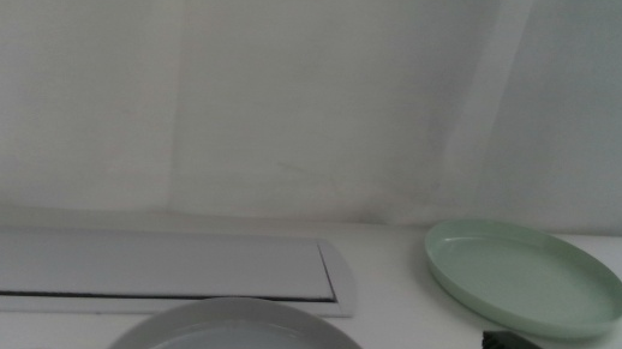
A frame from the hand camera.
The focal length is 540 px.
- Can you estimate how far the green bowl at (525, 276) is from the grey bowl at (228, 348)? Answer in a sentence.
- The direct distance between the grey bowl at (228, 348) and the green bowl at (525, 276) works out to 11.7 inches.
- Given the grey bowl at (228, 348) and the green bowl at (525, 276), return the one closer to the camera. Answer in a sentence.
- Between the grey bowl at (228, 348) and the green bowl at (525, 276), the one that comes first in depth is the grey bowl.
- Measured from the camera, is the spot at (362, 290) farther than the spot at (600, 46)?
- no
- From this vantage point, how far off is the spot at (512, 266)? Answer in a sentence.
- Seen from the camera, the spot at (512, 266) lies at a depth of 21.0 inches.
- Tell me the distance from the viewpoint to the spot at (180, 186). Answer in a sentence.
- The spot at (180, 186) sits 21.2 inches from the camera.
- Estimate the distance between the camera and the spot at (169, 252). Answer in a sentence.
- Along the camera's viewing axis, the spot at (169, 252) is 18.8 inches out.
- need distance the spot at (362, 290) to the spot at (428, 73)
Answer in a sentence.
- The spot at (362, 290) and the spot at (428, 73) are 8.7 inches apart.
